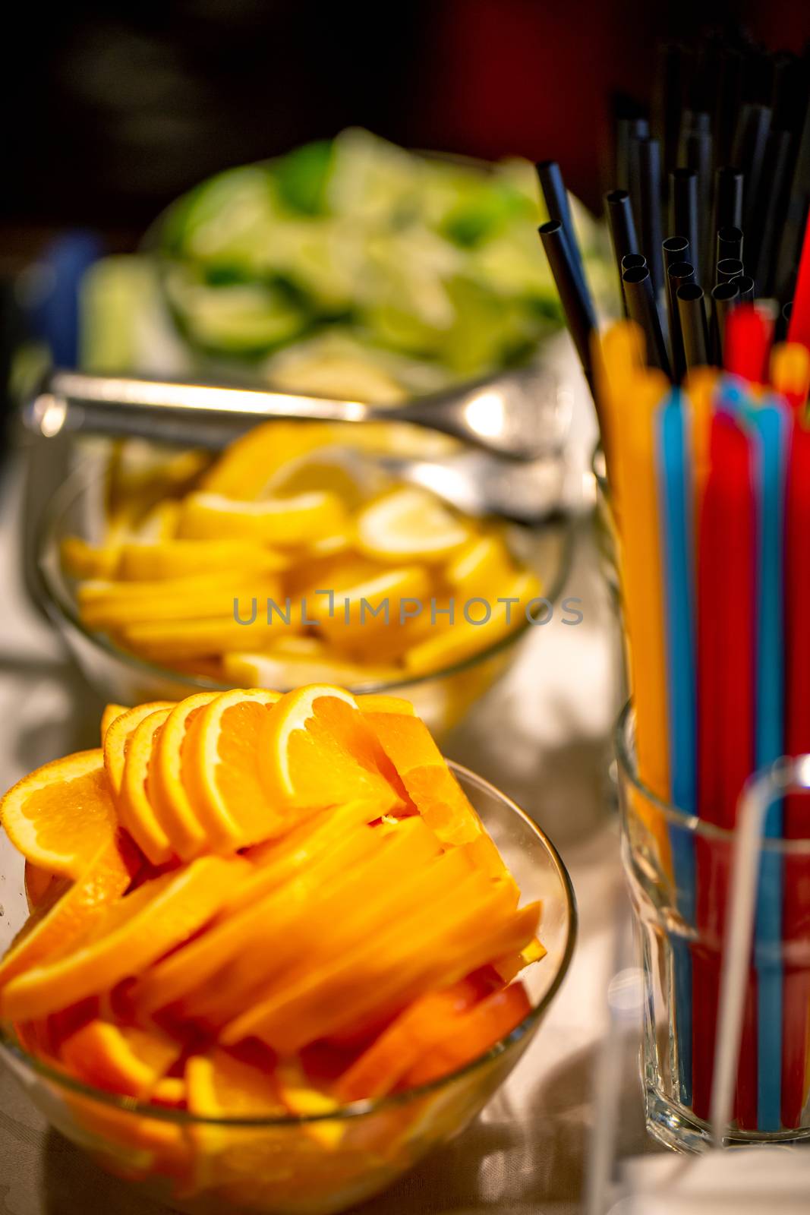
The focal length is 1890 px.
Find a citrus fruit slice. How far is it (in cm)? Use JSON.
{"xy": [303, 671], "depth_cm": 73.8}
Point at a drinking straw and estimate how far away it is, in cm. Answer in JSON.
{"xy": [769, 743], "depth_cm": 53.3}
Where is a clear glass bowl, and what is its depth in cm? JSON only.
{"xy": [169, 683], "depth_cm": 72.2}
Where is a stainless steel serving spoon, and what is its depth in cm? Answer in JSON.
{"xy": [231, 412], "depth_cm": 86.4}
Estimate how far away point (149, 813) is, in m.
0.57
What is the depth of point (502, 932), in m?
0.56
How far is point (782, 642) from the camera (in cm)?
52.4
